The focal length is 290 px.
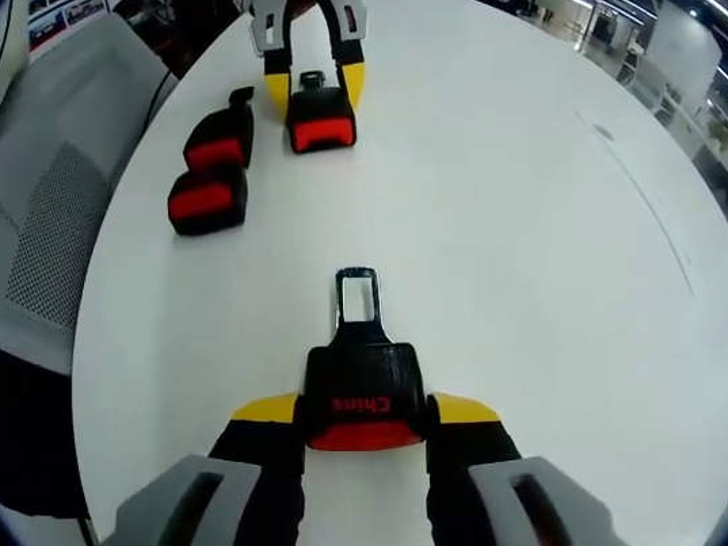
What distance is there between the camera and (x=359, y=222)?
0.179 m

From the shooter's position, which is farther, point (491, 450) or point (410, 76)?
point (410, 76)

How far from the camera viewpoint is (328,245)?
17.0cm

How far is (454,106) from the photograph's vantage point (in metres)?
0.269

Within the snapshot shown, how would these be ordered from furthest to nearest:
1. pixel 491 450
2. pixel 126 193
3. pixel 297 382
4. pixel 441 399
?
1. pixel 126 193
2. pixel 297 382
3. pixel 441 399
4. pixel 491 450

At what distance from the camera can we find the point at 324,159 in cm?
21.0

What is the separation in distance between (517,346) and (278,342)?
13.0 centimetres

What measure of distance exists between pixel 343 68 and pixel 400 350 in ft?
0.735

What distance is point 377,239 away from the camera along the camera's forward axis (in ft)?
0.568

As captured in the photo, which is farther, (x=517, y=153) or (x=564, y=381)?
(x=517, y=153)

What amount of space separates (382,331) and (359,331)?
0.011m

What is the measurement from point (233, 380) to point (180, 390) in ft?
0.109

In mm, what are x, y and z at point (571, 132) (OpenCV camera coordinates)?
(283, -191, 280)

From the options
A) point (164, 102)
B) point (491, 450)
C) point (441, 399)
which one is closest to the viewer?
point (491, 450)

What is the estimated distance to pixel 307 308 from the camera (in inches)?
5.90

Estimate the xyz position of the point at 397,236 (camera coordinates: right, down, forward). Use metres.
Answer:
(0.021, -0.022, 0.175)

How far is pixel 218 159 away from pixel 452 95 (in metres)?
0.266

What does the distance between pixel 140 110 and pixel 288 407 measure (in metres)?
0.427

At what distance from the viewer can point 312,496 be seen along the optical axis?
0.334ft

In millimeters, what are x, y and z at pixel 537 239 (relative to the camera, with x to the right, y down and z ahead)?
(126, -25, 181)

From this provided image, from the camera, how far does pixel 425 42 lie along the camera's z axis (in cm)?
37.8

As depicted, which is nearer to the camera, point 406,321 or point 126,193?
point 406,321

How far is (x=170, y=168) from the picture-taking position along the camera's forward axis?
208 millimetres
